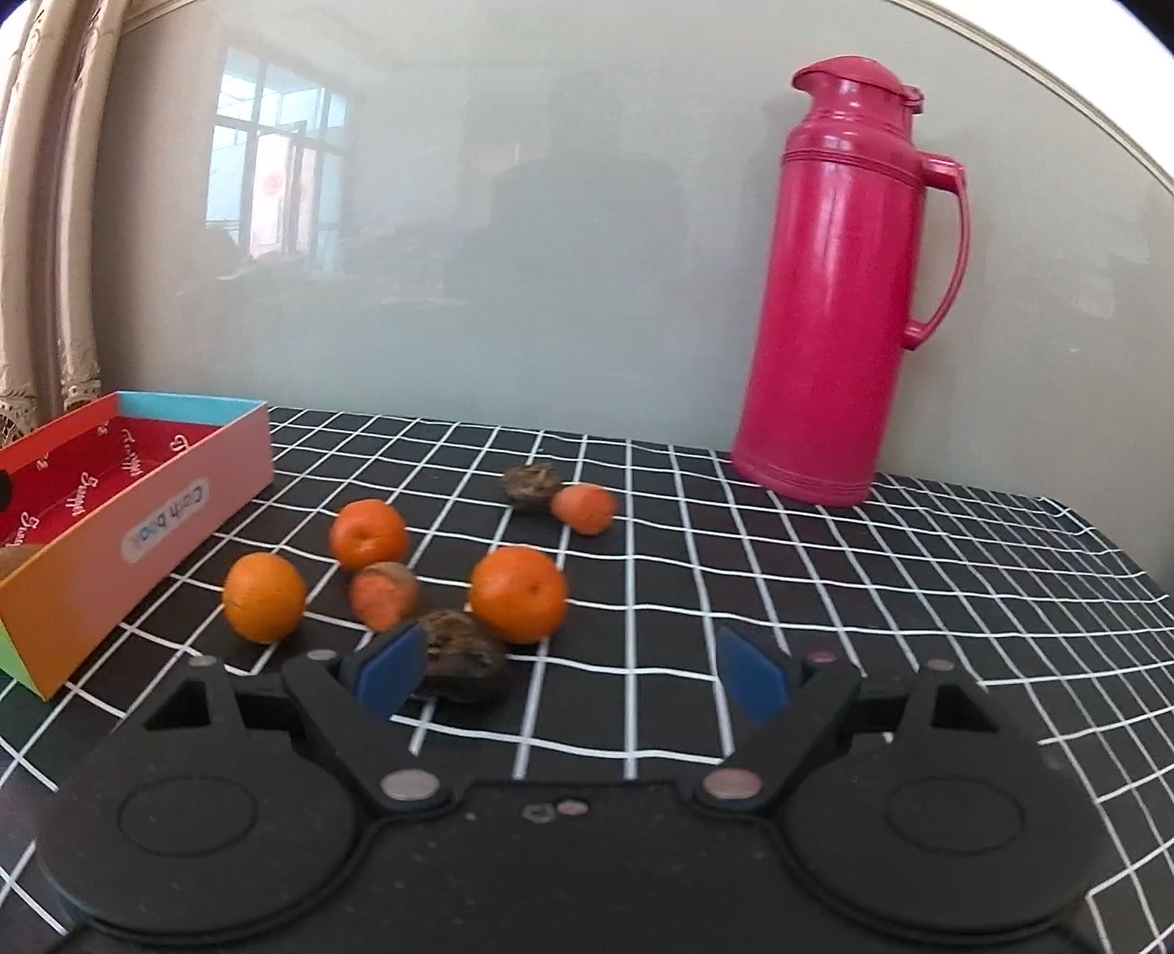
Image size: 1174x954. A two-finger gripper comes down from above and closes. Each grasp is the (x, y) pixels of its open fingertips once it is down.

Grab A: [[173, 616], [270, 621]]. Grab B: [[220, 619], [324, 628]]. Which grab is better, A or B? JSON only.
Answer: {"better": "B", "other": "finger_hits_object"}

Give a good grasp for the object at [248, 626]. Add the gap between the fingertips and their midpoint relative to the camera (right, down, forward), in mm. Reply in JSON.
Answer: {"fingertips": [[202, 636], [340, 605]], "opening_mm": 69, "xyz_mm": [-136, 54, 212]}

